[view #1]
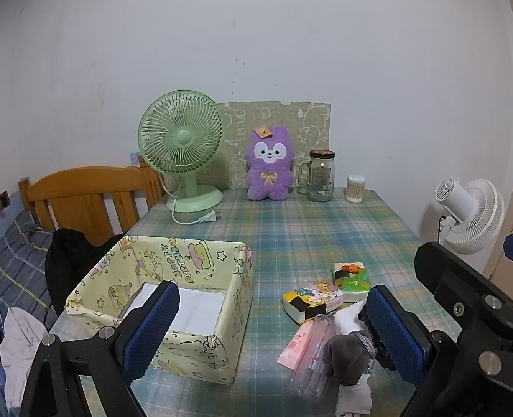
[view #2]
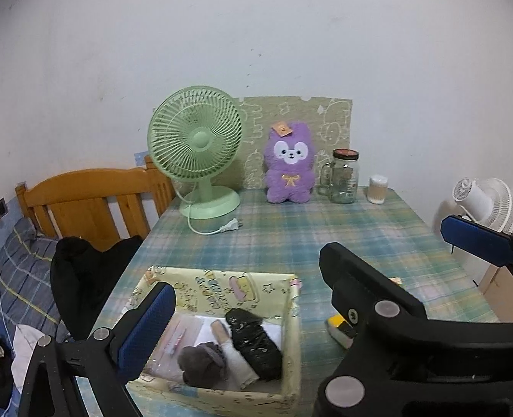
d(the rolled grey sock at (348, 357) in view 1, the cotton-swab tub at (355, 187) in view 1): 53.4 centimetres
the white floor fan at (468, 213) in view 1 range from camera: 54.9 centimetres
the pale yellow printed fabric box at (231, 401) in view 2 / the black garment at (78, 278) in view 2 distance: 75.1 centimetres
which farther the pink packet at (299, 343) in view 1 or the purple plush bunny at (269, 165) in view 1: the purple plush bunny
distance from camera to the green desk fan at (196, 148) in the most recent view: 46.7 centimetres
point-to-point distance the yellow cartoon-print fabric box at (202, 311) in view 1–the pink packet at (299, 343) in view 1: 14.0 centimetres
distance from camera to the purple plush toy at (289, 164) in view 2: 60.0 centimetres
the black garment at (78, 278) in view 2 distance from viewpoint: 60.4 centimetres
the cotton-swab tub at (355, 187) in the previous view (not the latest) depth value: 63.6 centimetres
